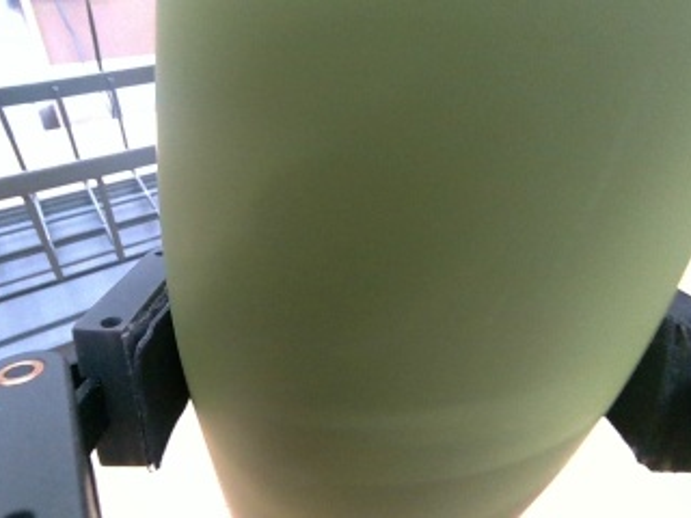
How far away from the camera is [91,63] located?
4.448ft

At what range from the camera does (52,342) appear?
0.750 feet

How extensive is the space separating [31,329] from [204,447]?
0.356 ft

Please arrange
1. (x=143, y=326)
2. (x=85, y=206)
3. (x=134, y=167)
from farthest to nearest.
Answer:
(x=85, y=206), (x=134, y=167), (x=143, y=326)

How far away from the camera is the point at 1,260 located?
0.252 metres

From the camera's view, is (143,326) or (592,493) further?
(592,493)

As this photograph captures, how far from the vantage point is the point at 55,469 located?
1.96 inches

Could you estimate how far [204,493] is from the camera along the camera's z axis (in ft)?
0.652

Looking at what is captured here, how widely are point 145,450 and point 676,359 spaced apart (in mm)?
85

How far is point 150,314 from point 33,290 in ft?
0.706

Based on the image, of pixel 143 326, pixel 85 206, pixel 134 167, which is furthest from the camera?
pixel 85 206

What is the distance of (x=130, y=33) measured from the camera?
1.348 m

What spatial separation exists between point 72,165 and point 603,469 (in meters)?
0.267

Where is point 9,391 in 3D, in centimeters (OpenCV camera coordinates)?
(-4.4, 1.8, 6.0)

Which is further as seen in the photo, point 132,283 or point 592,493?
point 592,493

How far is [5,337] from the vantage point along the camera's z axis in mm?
224

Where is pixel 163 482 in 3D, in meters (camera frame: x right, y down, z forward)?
(-0.080, 0.098, 0.200)

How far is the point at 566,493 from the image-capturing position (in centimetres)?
21.1

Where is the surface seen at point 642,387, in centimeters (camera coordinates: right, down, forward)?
(4.9, 2.1, 7.9)

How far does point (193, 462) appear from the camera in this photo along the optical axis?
0.683 ft

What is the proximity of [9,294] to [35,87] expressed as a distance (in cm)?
11.0

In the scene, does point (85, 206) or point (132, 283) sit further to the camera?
point (85, 206)
